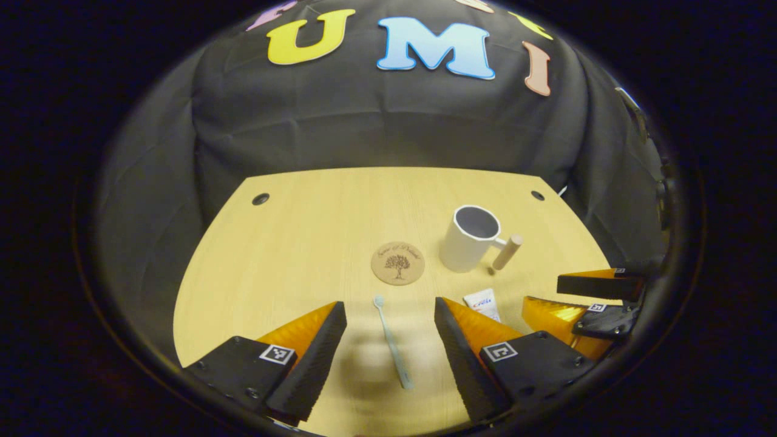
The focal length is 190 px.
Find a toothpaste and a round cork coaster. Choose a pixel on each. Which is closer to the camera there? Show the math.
Toothpaste: at (481, 301), depth ~ 27.4 cm
Round cork coaster: at (397, 258), depth ~ 33.8 cm
Comparison: 27.4 < 33.8
Closer: toothpaste
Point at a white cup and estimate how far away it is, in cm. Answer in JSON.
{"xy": [476, 228], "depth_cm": 32.7}
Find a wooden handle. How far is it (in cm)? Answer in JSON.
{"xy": [513, 243], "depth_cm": 25.2}
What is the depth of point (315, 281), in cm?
29.8
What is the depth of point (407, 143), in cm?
57.4
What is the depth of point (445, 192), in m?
0.504
